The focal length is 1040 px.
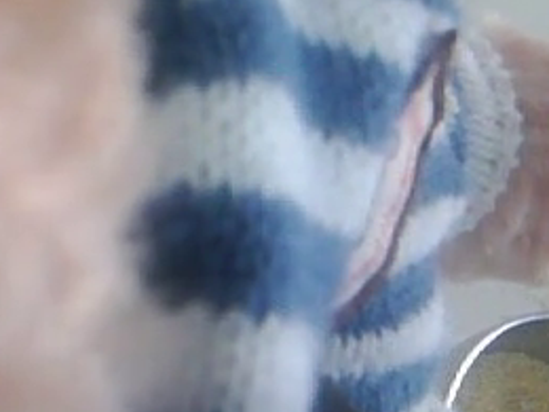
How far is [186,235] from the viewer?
84mm

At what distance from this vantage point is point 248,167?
0.086m

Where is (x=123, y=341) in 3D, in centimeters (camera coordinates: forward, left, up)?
(8.3, 1.2, -1.1)

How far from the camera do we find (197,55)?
87 mm

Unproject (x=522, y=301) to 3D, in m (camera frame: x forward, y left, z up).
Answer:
(0.451, -0.101, -0.039)

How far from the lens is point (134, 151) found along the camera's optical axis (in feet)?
0.278

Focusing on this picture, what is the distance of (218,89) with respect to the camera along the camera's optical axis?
0.285 feet

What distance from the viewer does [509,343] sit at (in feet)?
1.175

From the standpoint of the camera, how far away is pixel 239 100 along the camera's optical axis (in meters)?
0.087

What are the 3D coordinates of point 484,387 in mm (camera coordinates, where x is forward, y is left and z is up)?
(356, -68, -59)

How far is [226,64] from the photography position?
0.087 meters

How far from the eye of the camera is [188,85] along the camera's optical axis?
0.086 meters
